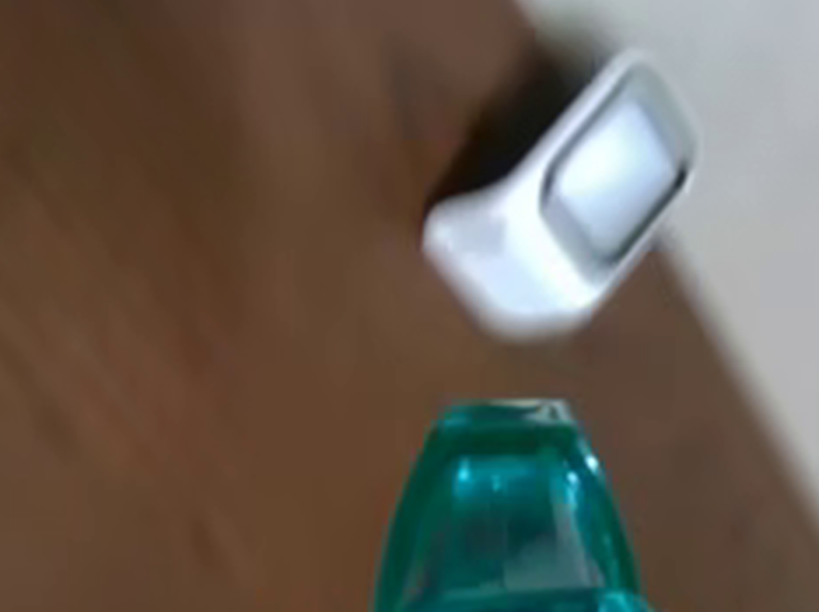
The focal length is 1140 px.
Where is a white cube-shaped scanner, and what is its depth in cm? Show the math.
Location: (537, 239)
Edges: (466, 299), (685, 119)
Span in the image = sqrt((685 - 466)^2 + (299 - 119)^2) = 283 px
True span: about 14.3 cm
Distance = focal length * true span / span in the image = 1140 * 14.3 / 283 = 57.6 cm
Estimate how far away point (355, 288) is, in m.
0.540
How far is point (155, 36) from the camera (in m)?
0.454
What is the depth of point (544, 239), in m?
0.544
